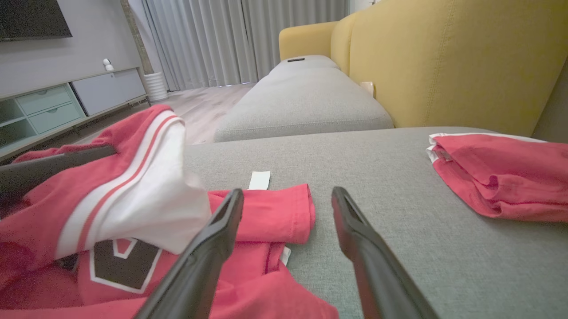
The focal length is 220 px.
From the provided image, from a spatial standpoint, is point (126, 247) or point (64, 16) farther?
point (64, 16)

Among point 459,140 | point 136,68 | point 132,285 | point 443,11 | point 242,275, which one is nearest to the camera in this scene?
point 132,285

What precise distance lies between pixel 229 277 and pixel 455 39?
1.980 ft

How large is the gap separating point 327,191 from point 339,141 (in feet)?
0.529

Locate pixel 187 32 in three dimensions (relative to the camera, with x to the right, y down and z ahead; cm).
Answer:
(-150.8, -227.1, 335.5)

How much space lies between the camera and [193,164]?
0.362 m

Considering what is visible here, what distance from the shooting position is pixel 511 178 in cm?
19.8

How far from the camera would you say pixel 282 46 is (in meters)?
2.631

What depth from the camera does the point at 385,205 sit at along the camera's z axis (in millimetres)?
231

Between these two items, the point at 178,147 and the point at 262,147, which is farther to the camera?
the point at 262,147

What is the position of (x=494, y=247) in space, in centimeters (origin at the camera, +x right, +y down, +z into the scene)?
(18.1, 6.1, 18.1)

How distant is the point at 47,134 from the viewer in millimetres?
1666

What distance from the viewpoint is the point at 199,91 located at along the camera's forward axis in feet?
11.699

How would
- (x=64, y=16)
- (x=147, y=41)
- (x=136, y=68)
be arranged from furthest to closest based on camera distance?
1. (x=147, y=41)
2. (x=136, y=68)
3. (x=64, y=16)

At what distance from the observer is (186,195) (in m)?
0.155

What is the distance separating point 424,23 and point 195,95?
10.818 feet

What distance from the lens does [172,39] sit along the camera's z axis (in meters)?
3.431

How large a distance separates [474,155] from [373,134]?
0.195 meters

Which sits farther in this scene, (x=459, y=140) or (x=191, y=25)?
(x=191, y=25)

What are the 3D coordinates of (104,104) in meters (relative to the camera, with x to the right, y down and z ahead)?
(-1.845, -0.746, 2.184)

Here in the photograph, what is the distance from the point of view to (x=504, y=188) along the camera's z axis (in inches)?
7.73

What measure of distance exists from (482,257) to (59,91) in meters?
2.722

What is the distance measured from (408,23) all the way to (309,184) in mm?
581
